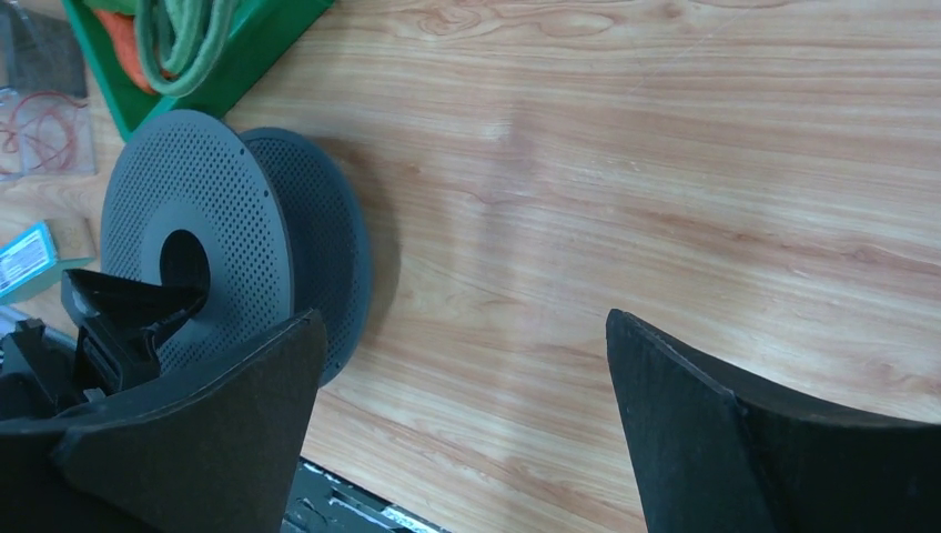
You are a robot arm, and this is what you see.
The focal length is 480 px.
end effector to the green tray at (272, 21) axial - 10.3 in
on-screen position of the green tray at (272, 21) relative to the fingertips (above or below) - Above
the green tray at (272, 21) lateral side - Left
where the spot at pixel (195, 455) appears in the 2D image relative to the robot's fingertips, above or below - Below
